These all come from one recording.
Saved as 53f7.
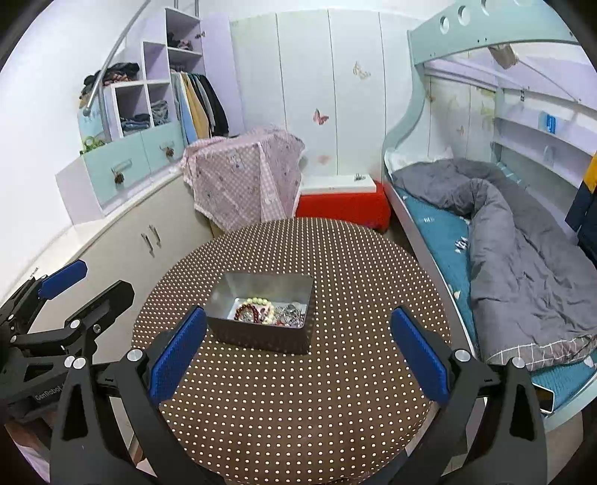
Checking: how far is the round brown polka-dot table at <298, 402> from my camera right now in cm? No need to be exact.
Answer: About 23 cm
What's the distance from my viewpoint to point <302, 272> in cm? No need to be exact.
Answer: About 43 cm
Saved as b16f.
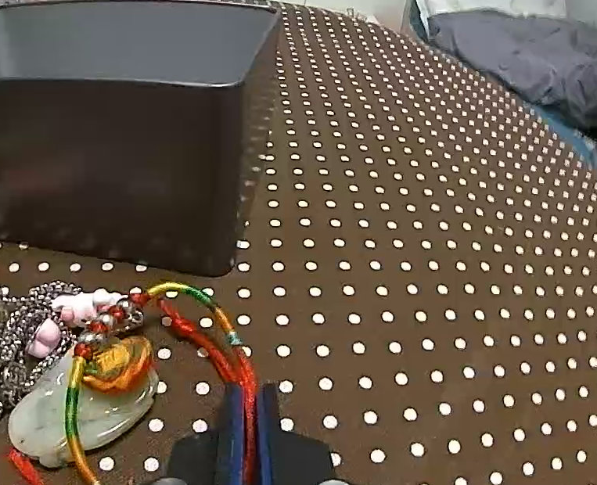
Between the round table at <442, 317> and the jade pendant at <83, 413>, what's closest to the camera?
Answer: The jade pendant
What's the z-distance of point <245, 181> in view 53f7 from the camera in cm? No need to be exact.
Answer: About 118 cm
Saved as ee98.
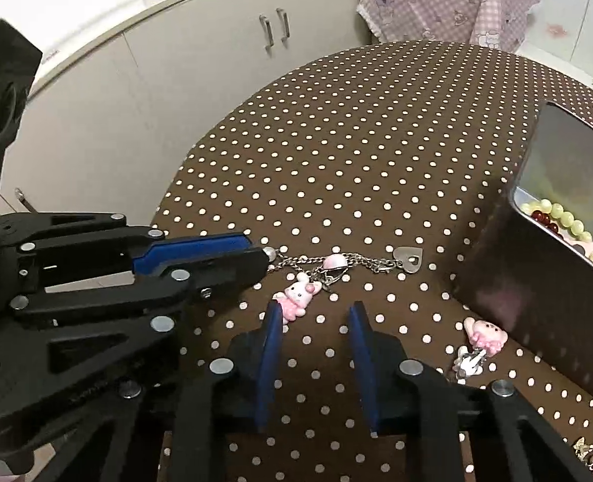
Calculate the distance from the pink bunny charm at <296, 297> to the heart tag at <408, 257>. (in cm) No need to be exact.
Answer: About 6 cm
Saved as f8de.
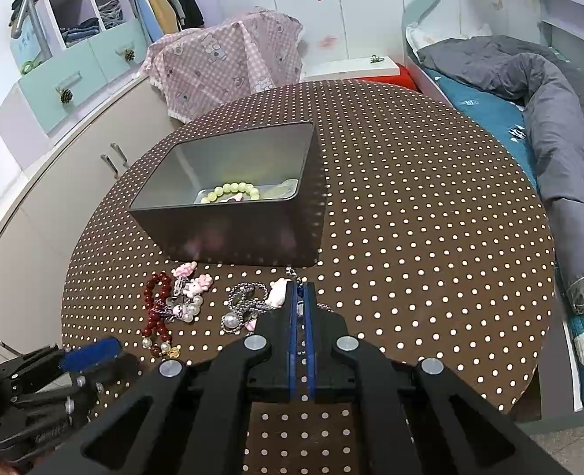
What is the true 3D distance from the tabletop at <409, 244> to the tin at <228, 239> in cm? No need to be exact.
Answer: About 13 cm
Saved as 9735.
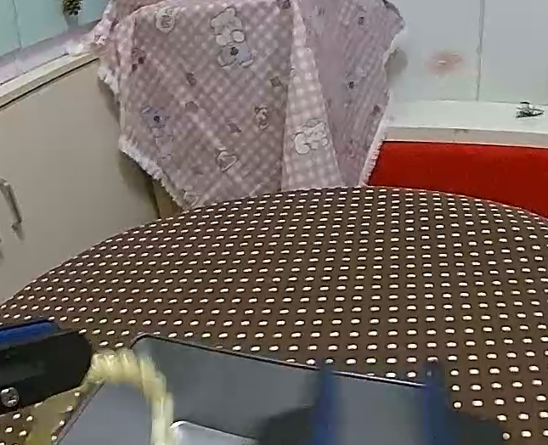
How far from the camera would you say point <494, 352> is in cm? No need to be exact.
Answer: About 28 cm
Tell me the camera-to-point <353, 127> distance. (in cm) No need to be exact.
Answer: About 137 cm
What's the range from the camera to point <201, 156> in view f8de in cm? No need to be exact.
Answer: About 25 cm
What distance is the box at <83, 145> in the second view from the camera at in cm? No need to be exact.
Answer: About 13 cm
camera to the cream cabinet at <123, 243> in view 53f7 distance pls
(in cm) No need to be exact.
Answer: About 73 cm
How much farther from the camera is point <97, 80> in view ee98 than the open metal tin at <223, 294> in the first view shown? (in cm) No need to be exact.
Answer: 8 cm
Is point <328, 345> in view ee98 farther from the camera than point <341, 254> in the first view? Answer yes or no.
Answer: No
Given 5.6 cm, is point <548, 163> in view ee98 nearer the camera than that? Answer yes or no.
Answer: No
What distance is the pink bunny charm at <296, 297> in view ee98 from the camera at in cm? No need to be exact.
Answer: About 14 cm
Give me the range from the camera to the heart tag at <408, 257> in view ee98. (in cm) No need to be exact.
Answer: About 14 cm
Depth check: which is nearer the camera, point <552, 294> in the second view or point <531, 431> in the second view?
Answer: Point <531, 431> in the second view
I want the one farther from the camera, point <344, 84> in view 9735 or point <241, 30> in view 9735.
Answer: Point <344, 84> in view 9735
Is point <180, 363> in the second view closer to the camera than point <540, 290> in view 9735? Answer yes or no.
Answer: Yes
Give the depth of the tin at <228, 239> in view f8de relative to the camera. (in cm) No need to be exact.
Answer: About 19 cm
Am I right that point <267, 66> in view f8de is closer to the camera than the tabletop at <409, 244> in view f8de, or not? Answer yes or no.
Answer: No
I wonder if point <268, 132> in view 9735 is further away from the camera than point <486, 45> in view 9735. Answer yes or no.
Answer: No
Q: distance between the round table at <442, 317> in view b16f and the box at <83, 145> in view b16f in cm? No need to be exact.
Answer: About 13 cm
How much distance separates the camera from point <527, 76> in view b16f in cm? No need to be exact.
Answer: About 112 cm
